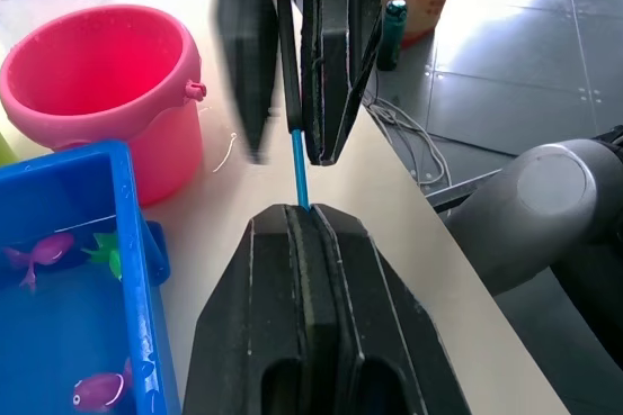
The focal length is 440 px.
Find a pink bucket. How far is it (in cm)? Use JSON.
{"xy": [104, 87], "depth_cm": 30.9}
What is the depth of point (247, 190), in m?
0.300
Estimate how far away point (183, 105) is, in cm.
24.7
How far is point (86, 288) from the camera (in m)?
0.246
